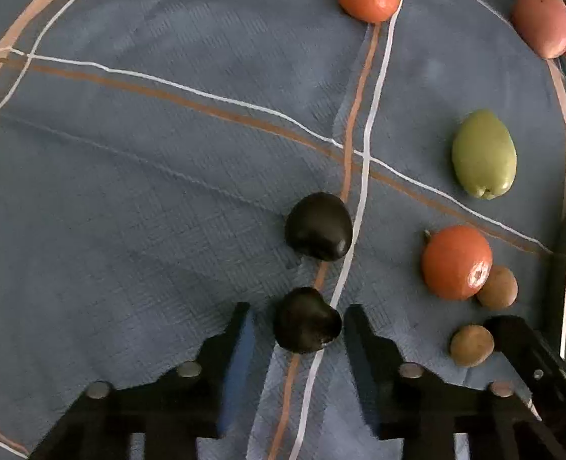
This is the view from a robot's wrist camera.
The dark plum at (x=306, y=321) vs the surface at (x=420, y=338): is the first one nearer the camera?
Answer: yes
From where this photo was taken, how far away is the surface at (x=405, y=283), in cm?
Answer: 13.7cm
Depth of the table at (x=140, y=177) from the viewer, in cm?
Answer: 11.8cm
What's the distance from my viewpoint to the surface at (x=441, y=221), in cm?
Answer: 14.5cm
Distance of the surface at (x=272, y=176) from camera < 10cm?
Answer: no
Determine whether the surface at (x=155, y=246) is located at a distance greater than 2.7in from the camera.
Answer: yes
